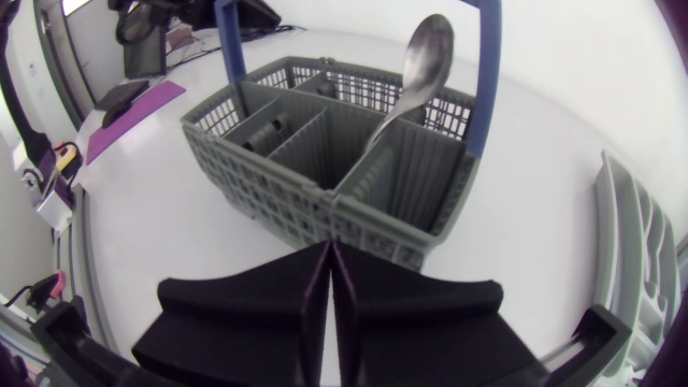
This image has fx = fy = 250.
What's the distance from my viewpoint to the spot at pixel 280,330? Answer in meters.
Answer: About 0.040 m.
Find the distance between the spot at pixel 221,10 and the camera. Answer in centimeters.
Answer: About 16.8 cm.
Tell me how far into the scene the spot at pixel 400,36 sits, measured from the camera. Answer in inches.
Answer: About 24.9 in.
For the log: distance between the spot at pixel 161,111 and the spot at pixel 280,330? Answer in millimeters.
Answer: About 635 mm.
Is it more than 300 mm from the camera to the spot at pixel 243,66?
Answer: No.
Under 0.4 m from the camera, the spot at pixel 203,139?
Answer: Yes.
